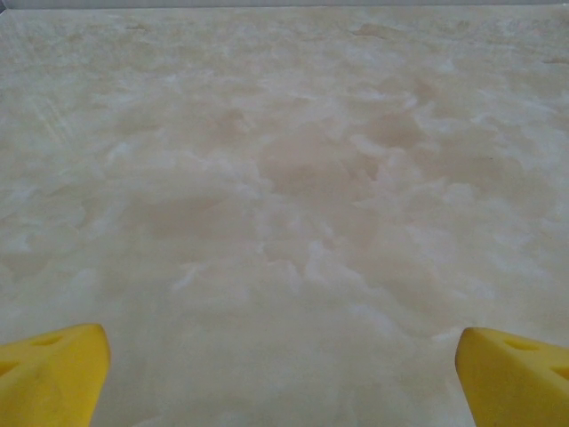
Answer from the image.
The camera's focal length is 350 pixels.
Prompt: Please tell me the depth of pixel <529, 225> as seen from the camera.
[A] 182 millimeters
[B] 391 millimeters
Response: [A]

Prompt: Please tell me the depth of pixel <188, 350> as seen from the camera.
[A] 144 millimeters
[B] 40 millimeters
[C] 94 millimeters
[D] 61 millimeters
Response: [A]

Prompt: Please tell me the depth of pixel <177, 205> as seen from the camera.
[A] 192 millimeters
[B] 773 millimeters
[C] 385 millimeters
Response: [A]

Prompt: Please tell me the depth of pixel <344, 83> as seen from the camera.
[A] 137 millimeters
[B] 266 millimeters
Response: [B]

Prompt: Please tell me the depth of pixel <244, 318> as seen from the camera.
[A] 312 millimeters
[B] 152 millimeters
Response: [B]

